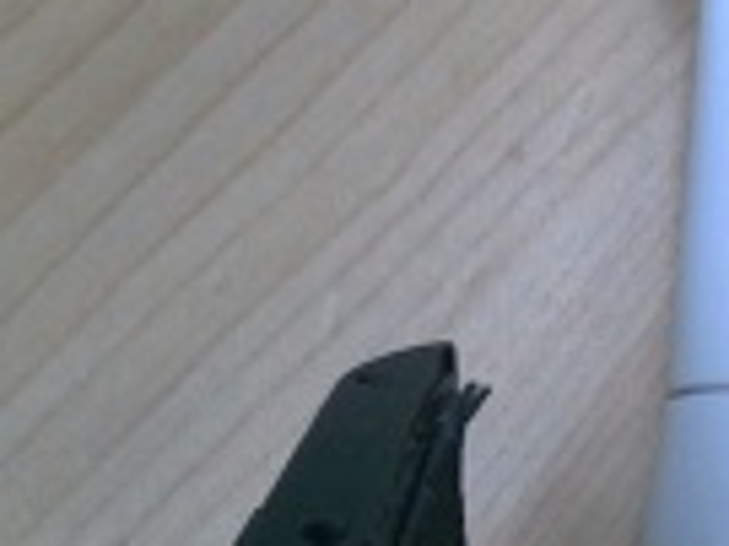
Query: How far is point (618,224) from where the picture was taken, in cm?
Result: 15.9
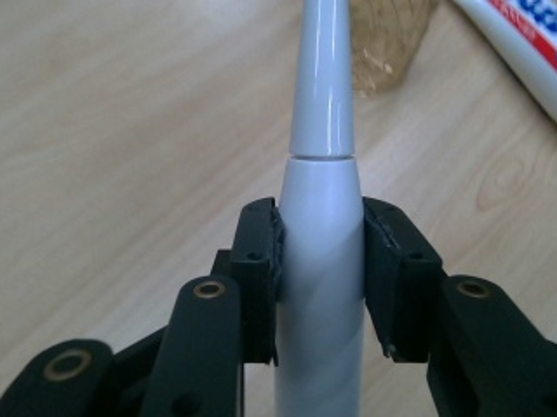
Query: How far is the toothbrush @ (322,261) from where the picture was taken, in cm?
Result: 8.6
